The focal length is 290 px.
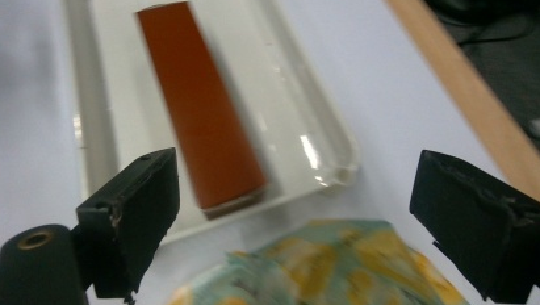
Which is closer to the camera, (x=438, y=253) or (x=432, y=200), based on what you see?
(x=432, y=200)

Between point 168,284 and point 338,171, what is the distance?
16.2 centimetres

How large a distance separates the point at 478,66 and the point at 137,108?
1.430 m

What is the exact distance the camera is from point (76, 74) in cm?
23.9

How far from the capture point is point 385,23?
349mm

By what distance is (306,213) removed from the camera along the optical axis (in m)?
0.246

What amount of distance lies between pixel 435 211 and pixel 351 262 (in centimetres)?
12.5

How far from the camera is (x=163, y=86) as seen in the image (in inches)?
8.40

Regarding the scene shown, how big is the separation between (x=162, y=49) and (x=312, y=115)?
14.5 cm

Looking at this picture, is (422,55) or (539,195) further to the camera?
(422,55)

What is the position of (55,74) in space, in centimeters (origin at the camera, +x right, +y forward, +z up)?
(-20.8, 27.2, 7.6)

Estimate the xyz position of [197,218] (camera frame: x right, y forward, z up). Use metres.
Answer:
(-0.058, 0.228, -0.053)

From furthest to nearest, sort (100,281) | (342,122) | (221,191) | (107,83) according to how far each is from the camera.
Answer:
1. (107,83)
2. (342,122)
3. (221,191)
4. (100,281)

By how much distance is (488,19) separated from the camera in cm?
133.9

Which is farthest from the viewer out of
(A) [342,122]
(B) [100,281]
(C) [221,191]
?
(A) [342,122]

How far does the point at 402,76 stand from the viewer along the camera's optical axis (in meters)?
0.319

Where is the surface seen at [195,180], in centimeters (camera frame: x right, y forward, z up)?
(-4.9, 18.8, -1.9)

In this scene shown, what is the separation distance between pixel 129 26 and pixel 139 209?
0.301m

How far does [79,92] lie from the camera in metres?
0.230

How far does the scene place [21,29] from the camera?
0.943ft

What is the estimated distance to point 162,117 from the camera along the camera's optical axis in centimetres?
26.5

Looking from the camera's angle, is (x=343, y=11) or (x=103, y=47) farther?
(x=343, y=11)

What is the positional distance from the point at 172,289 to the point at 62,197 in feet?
0.387
